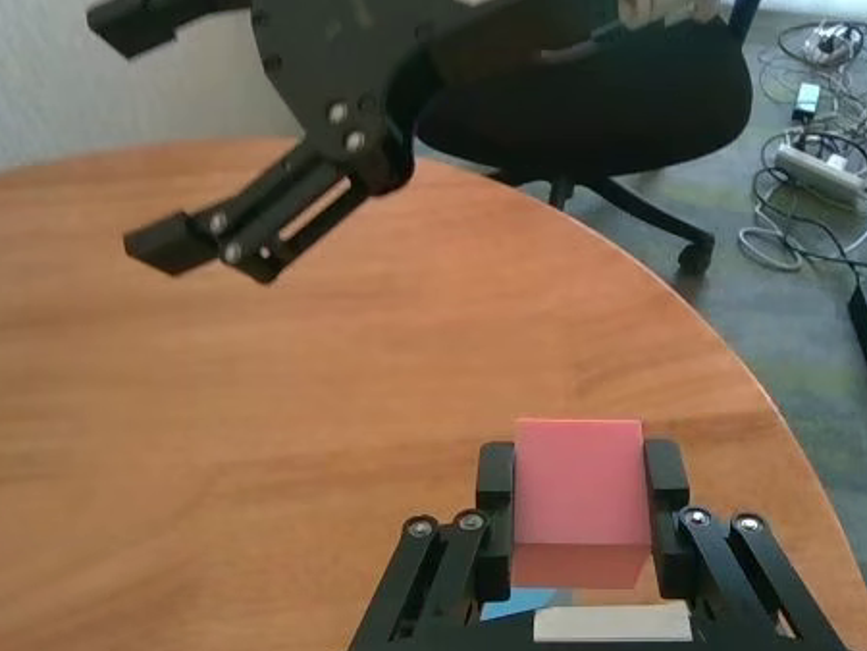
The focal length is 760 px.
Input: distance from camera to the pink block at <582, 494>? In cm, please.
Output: Roughly 16.8 cm
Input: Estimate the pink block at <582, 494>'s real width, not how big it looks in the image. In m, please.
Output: Roughly 0.029 m
